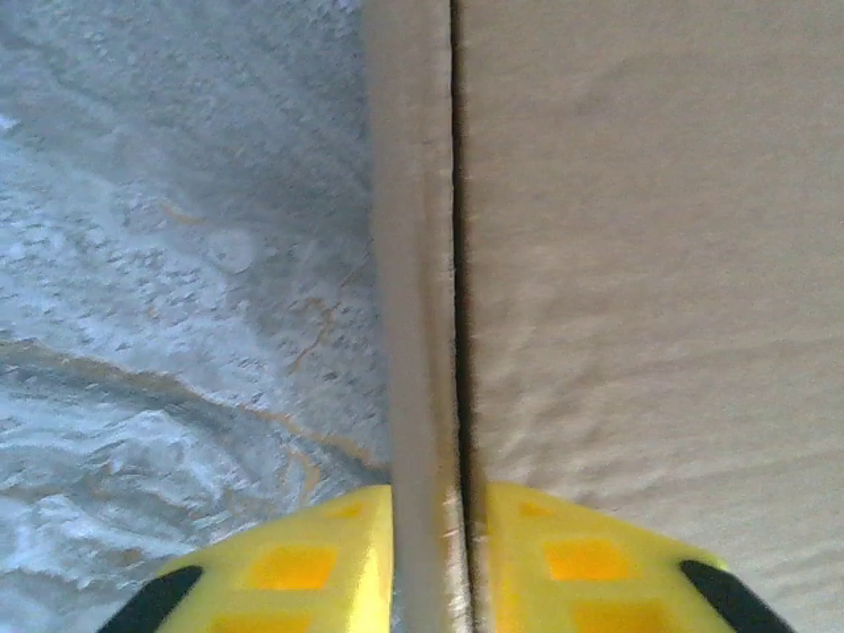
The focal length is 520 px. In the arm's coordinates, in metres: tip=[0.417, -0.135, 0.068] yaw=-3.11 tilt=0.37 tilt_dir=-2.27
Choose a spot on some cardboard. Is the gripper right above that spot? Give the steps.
Cardboard: pixel (649, 183)
Where the gripper would land: (392, 422)
Error right in the image ~ 0.072 m
Error up in the image ~ 0.062 m
Image right, in the arm's axes = (cos(yaw), sin(yaw)) = (cos(-3.11), sin(-3.11)) = (-1.000, -0.032)
Image up, in the arm's axes = (-sin(yaw), cos(yaw)) = (0.032, -1.000)
Move = error right * image right + error up * image up = 0.072 * (-1.000, -0.032) + 0.062 * (0.032, -1.000) = (-0.070, -0.064) m
New position = tip + move = (0.417, -0.135) + (-0.070, -0.064) = (0.347, -0.199) m
Distance to move = sqrt((-0.070)**2 + (-0.064)**2) = 0.095 m
Lined up (within 0.02 m)? 0.095 >= 0.02, so no
